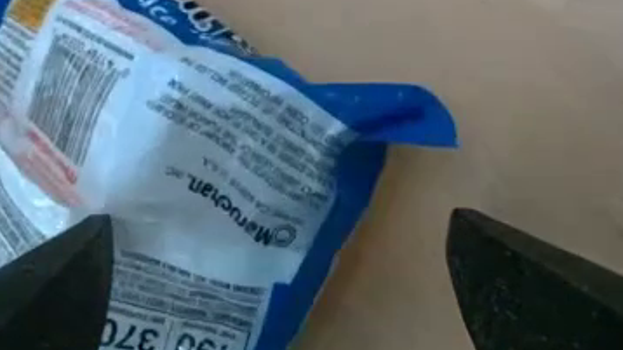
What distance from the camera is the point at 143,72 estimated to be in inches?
4.22

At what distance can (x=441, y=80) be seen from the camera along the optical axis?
124 mm

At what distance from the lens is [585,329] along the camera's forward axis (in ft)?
0.255

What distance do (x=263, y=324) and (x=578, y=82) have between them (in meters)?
0.077

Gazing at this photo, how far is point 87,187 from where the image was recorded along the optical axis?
0.360 ft

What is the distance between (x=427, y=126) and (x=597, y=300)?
0.150ft

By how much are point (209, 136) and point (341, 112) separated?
0.026m

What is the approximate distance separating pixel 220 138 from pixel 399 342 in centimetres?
6.1

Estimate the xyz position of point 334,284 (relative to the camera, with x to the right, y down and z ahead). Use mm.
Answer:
(5, 25, 136)

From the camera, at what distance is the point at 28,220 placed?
0.394 ft

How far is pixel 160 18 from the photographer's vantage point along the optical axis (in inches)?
4.65

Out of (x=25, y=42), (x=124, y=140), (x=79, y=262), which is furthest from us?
(x=25, y=42)

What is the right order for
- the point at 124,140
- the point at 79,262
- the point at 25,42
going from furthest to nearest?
the point at 25,42
the point at 124,140
the point at 79,262

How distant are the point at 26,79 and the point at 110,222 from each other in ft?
0.158

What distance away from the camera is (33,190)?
0.392ft

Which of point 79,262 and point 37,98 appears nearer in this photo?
point 79,262

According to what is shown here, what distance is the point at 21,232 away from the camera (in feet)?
0.400

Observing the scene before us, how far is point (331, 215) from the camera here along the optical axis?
4.63 inches

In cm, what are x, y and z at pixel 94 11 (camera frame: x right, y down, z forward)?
(-4.9, -3.7, 12.0)

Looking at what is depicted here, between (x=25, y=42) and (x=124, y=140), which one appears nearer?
(x=124, y=140)

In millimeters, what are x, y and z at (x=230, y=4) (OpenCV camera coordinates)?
(-21, -44, 143)

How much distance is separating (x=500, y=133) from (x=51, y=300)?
0.091m
